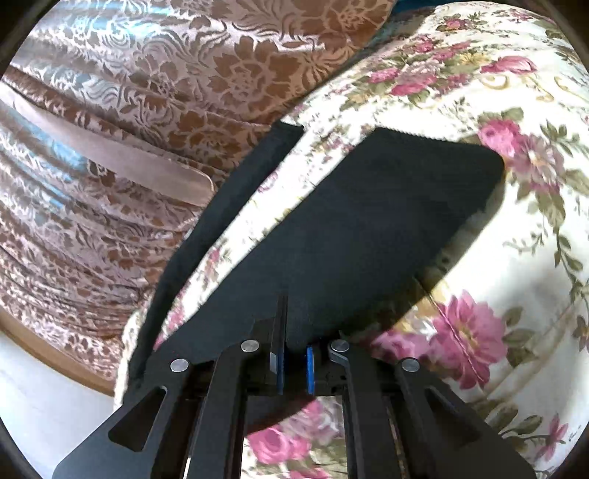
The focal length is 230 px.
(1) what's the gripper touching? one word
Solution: Cloth
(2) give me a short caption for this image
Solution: Gripper on black cloth over floral fabric
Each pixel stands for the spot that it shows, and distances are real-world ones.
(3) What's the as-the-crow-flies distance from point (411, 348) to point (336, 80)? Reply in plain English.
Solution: The straight-line distance between point (411, 348) and point (336, 80) is 46.7 centimeters.
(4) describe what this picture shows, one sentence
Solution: A black gripper is at a piece of dark cloth lying on a cream fabric with pink flowers, with shiny brown patterned fabric behind it.
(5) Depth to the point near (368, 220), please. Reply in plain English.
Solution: The z-distance from the camera to the point near (368, 220) is 13.5 centimeters.
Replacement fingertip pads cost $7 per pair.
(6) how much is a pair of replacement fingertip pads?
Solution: $7 per pair
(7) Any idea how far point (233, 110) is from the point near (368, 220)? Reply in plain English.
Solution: The point near (368, 220) lies at a distance from point (233, 110) of about 48.6 centimeters.
